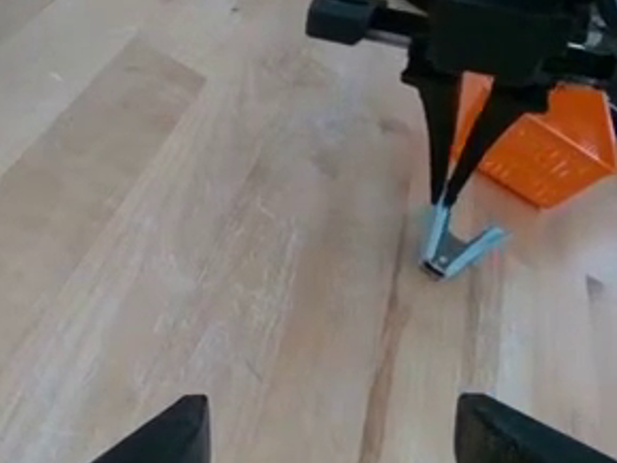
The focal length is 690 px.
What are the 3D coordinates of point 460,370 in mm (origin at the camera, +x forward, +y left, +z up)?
(350, -76, -71)

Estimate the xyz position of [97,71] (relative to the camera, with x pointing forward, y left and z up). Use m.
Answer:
(0.366, 0.111, 0.084)

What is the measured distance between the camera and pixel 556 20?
283mm

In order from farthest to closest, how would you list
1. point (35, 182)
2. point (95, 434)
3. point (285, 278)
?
point (285, 278) → point (35, 182) → point (95, 434)

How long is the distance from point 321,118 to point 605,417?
241mm

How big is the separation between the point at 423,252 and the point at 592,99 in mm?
251

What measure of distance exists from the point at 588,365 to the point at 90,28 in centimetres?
34.4

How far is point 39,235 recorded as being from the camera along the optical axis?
0.908 ft

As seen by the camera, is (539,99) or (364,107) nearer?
(539,99)

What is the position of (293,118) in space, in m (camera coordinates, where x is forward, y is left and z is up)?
(0.427, 0.010, 0.068)

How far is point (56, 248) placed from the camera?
27.7 cm

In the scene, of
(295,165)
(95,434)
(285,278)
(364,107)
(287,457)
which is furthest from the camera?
(364,107)

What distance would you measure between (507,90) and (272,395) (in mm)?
187

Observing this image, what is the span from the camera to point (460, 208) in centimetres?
45.4

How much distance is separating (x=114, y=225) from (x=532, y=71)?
0.19 metres

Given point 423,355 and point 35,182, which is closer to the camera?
point 35,182

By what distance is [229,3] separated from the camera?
482 millimetres

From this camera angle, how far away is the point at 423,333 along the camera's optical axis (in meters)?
0.35

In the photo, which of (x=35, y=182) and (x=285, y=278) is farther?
(x=285, y=278)

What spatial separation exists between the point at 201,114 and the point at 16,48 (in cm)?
10.0

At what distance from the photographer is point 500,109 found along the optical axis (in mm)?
354

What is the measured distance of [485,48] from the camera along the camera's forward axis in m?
0.30

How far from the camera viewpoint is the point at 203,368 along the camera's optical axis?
0.898 feet
